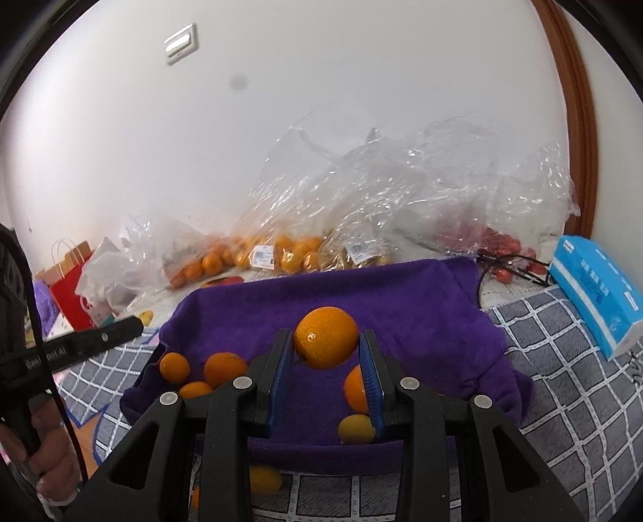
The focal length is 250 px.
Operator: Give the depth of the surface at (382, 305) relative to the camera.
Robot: 271 millimetres
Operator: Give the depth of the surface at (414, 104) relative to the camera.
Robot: 322 millimetres
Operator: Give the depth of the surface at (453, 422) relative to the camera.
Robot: 61 millimetres
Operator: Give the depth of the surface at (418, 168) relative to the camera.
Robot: 206 millimetres
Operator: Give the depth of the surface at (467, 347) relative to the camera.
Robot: 180 millimetres
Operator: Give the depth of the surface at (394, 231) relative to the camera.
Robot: 308 millimetres
